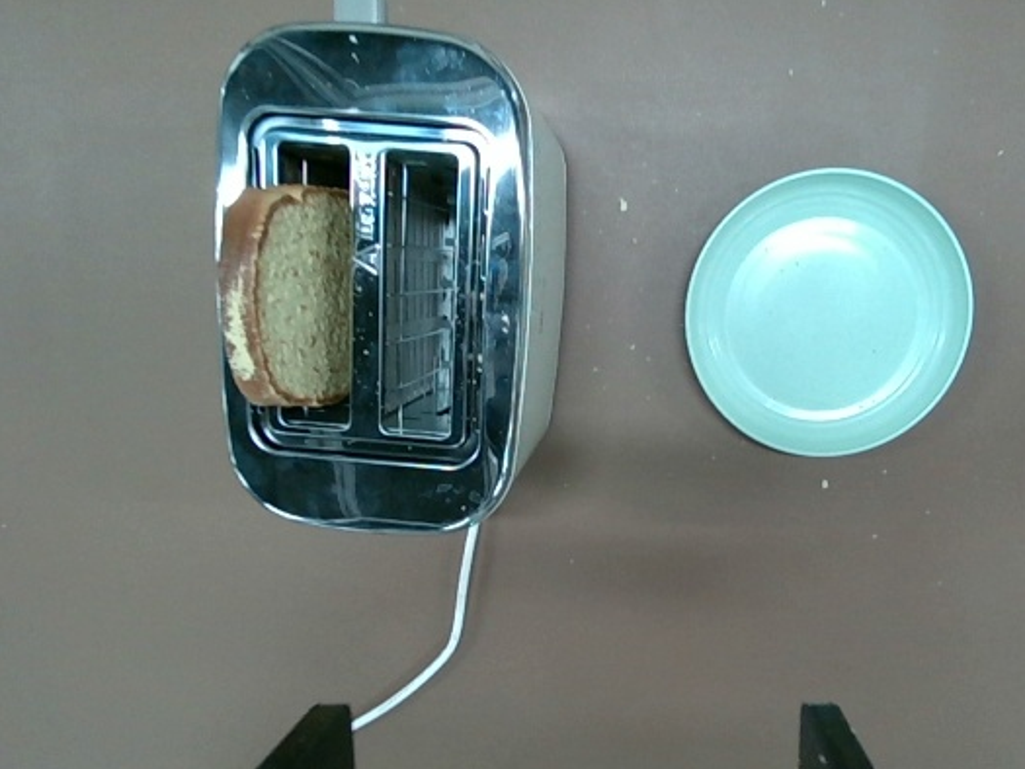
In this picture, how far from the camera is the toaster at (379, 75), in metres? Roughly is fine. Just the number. 0.35
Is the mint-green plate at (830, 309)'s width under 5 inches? No
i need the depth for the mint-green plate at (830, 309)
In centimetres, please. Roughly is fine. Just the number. 54
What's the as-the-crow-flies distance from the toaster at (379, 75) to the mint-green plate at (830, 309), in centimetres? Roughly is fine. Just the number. 33
